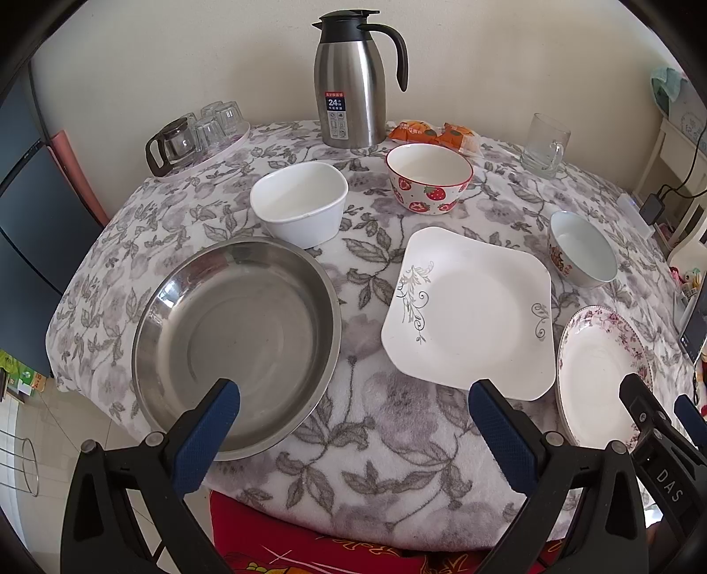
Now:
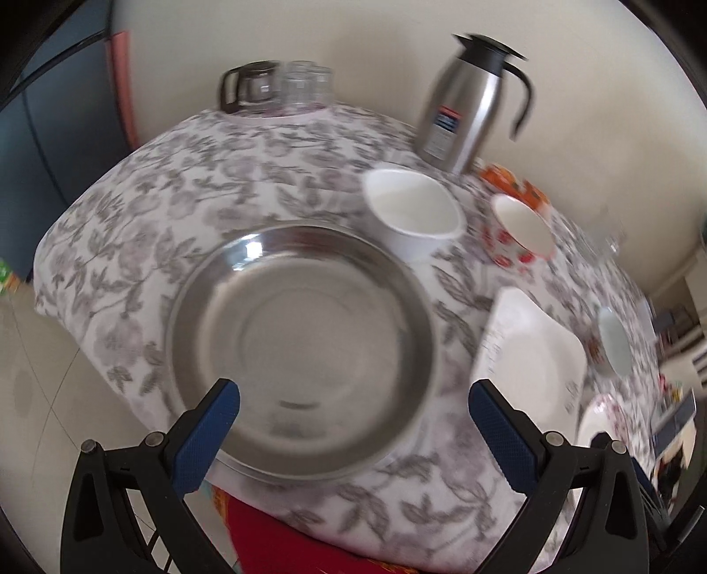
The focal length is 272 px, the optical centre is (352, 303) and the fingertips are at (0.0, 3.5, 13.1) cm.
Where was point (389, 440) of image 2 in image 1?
[300, 410]
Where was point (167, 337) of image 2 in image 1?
[134, 372]
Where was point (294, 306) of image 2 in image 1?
[221, 316]
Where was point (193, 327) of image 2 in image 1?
[152, 359]
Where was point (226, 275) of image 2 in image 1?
[166, 311]
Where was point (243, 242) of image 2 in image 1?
[171, 282]
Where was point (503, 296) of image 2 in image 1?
[413, 240]
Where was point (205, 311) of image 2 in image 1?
[158, 343]
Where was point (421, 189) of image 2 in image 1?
[310, 175]
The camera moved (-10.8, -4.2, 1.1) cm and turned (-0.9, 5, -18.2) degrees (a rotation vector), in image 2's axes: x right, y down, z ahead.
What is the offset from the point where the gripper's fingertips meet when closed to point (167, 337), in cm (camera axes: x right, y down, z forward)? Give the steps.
In image 1: (134, 372)
Lens distortion: too large to triangulate
Depth by eye ≈ 17.9 cm
Right of the camera ≈ -14.8 cm
Down from the camera ≈ 2.7 cm
From the fingertips = (right, down, depth) − fingertips = (-14.8, 2.7, 17.9) − (0.0, 3.5, 13.1) = (-14.8, -0.8, 4.8) cm
Between the fingers? no
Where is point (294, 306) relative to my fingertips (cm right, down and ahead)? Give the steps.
In image 1: (221, 316)
Lens distortion: too large to triangulate
Depth by eye ≈ 25.1 cm
Right of the camera ≈ -5.5 cm
Down from the camera ≈ 0.2 cm
From the fingertips = (right, down, depth) − fingertips = (-5.5, 0.2, 25.1) − (0.0, 3.5, 13.1) = (-5.5, -3.3, 12.0) cm
Between the fingers? no
